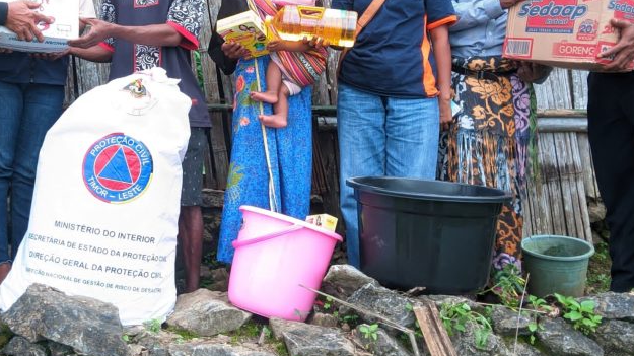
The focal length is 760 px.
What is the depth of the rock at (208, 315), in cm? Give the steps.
Opposite edges: (175, 304), (247, 322)
Physical size ≈ 27.2 cm
Apparent size = √((247 - 175)² + (322 - 304)²) = 74 px
Depth = focal length · physical size / apparent size = 760 · 27.2 / 74 = 279.4 cm
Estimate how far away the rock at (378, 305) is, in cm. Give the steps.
Opposite edges: (349, 296), (414, 323)
Physical size ≈ 25.9 cm
Apparent size = √((414 - 349)² + (323 - 296)²) = 70 px
Depth = focal length · physical size / apparent size = 760 · 25.9 / 70 = 281.2 cm
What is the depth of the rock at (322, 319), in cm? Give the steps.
Opposite edges: (307, 318), (339, 324)
Physical size ≈ 12.2 cm
Apparent size = √((339 - 307)² + (324 - 318)²) = 33 px
Depth = focal length · physical size / apparent size = 760 · 12.2 / 33 = 281.0 cm
